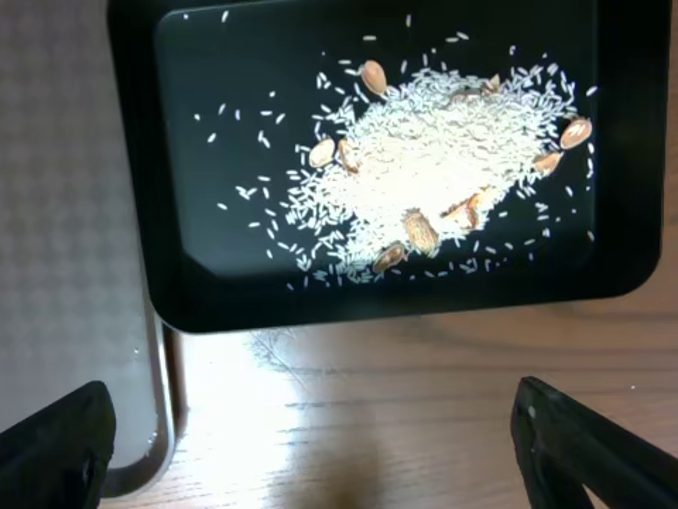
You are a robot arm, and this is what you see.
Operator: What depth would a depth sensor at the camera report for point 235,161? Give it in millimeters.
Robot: 265 mm
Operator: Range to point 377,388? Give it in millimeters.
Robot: 301 mm
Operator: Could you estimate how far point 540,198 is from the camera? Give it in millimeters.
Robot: 281 mm
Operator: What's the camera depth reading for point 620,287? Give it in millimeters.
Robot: 259 mm
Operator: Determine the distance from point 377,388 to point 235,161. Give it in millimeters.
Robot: 169 mm
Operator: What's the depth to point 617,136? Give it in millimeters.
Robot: 266 mm
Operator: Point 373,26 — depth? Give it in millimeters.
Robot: 257 mm
